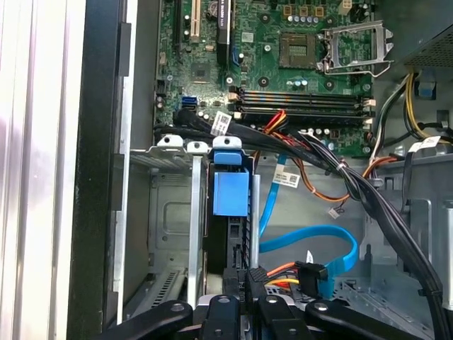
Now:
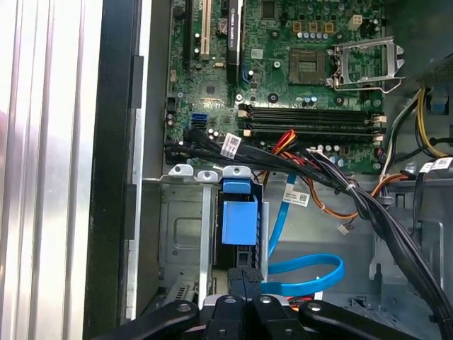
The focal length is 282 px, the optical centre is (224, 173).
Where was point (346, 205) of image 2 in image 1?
[336, 189]
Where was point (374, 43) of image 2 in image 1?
[363, 27]
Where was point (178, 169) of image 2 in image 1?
[167, 140]
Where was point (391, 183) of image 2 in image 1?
[381, 166]
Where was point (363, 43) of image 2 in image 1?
[353, 27]
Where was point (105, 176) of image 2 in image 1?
[91, 144]
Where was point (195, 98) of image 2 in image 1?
[185, 81]
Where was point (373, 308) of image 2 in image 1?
[363, 291]
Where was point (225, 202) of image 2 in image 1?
[216, 172]
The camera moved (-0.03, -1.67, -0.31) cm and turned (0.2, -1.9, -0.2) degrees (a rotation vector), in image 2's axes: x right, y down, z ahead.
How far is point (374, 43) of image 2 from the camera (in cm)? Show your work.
In image 1: (363, 27)
Lens distortion: small
Corrected for the turn = (363, 27) rotated by (-0.2, 1.9, 0.2) degrees = (375, 26)
Parallax in y = 26 - 43 = -17 px
Pixels from centre = 26 - 173 = -147 px
Depth = (focal length * move down - pixels from centre * move ahead) / parallax = (282 * (-1.67) - (-147) * (-0.31)) / (-17) = (-470.94 - 45.57) / (-17) = -516.51 / (-17) = 30.4 cm
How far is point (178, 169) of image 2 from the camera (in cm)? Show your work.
In image 1: (167, 140)
Lens distortion: small
Corrected for the turn = (167, 140) rotated by (-0.2, 1.9, 0.2) degrees = (177, 141)
Parallax in y = 141 - 169 = -28 px
Pixels from centre = 141 - 173 = -32 px
Depth = (focal length * move down - pixels from centre * move ahead) / parallax = (282 * (-1.67) - (-32) * (-0.31)) / (-28) = (-470.94 - 9.92) / (-28) = -480.86 / (-28) = 17.2 cm
